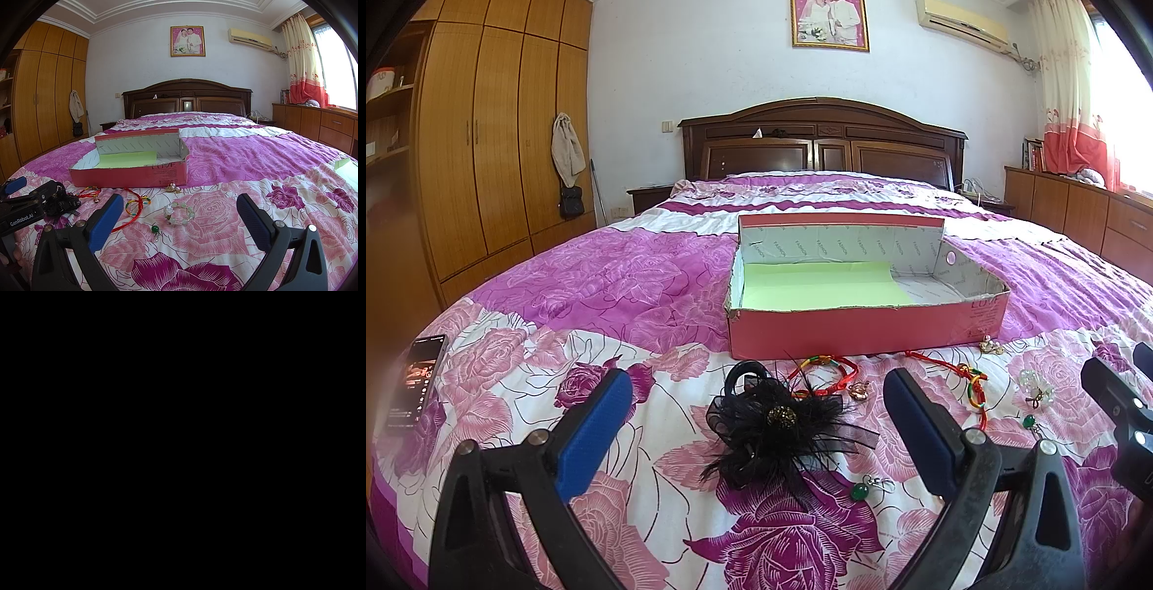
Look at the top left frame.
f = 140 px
Of the small green bead pendant at pixel [155, 229] and point [221, 87], the more distant from the viewpoint is point [221, 87].
The estimated depth of point [259, 77] from the camera is 6 feet.
Measured from the camera, point [259, 74] is 6 feet away.
